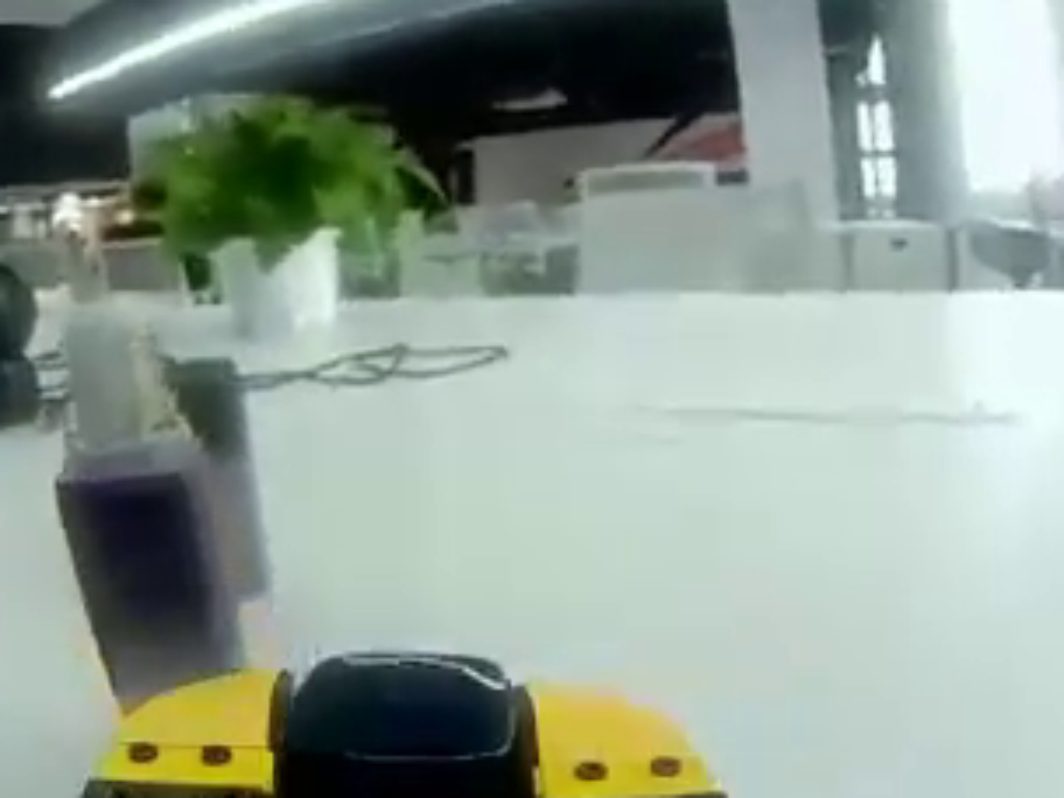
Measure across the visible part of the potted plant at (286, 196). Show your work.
Actual size ~ 27.2 cm
Edges: (209, 262), (375, 122)
Apparent size = sqrt((375 - 209)**2 + (262 - 122)**2) = 217 px
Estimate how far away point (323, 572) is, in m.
0.27
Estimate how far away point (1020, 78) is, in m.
2.13
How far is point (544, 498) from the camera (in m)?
0.34
